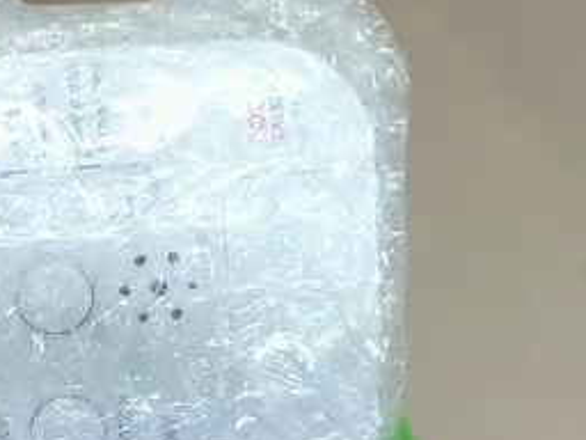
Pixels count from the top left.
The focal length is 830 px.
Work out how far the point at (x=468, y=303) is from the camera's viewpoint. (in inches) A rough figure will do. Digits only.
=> 20
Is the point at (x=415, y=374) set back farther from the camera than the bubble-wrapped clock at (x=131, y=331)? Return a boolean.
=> True
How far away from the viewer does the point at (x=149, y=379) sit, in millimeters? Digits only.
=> 115
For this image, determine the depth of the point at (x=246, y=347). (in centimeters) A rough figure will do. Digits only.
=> 12
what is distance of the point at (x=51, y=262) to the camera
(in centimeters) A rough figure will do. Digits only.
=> 11
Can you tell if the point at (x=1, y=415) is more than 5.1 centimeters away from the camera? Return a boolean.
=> True
